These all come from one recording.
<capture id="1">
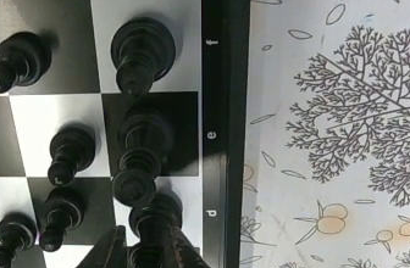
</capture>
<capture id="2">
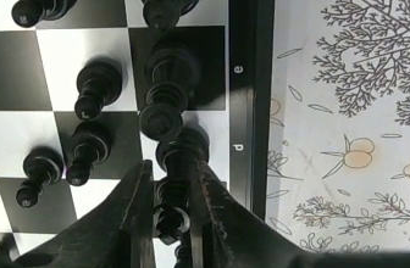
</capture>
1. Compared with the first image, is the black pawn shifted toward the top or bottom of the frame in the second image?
top
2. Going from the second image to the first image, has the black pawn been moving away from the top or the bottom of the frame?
the top
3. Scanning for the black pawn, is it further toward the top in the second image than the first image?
yes
